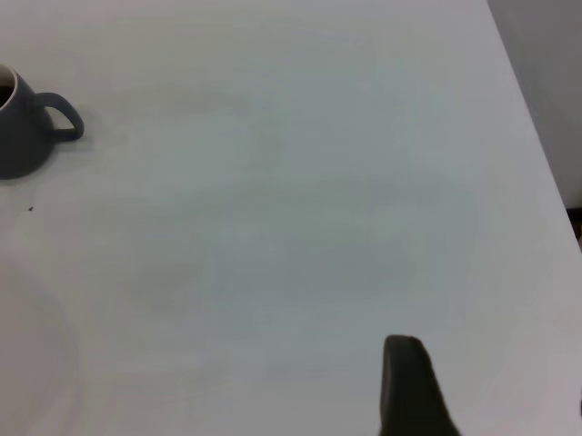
[request] How much distance separates the camera from pixel (545, 276)? Report lengths in centimeters. Number only.
[reply] 51.4
[request] Tell me the distance from the camera to pixel (218, 288). Report lengths in centimeters. Number only.
[reply] 50.4
[request] Compare the depth of pixel (91, 192) and pixel (60, 24). Which is farther?
[reply] pixel (60, 24)
[request] Distance of pixel (267, 74) from the lens? Report lengths in centimeters. Number only.
[reply] 63.7
[request] depth of pixel (319, 392)
Report lengths in centimeters. Number only.
[reply] 45.9
[request] What is the depth value of pixel (412, 132)? Report lengths in centimeters. Number only.
[reply] 59.6
